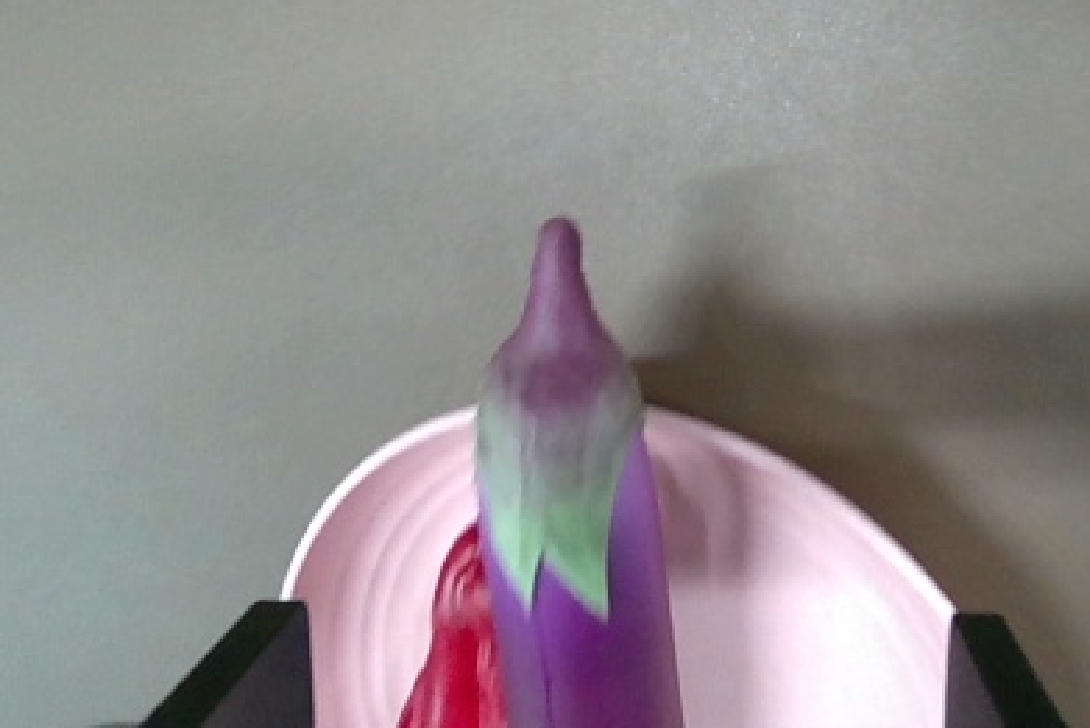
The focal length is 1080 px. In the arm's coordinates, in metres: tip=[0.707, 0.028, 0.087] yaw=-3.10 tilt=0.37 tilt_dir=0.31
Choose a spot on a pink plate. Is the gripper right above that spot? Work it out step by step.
Pink plate: at (807, 617)
Going straight down, the gripper lands at: (776, 488)
Gap right in the image ≈ 0.004 m
Gap up in the image ≈ -0.034 m
Image right, in the arm's axes = (cos(yaw), sin(yaw)) = (cos(-3.10), sin(-3.10)) = (-0.999, -0.042)
Image up, in the arm's axes = (-sin(yaw), cos(yaw)) = (0.042, -0.999)
Move = gap right × image right + gap up × image up = 0.004 × (-0.999, -0.042) + (-0.034) × (0.042, -0.999) = (-0.005, 0.034) m
New position = tip + move = (0.707, 0.028) + (-0.005, 0.034) = (0.702, 0.062) m
Length of the move = √((-0.005)² + 0.034²) = 0.034 m
Lined up (within 0.02 m)? 0.034 ≥ 0.02, so no
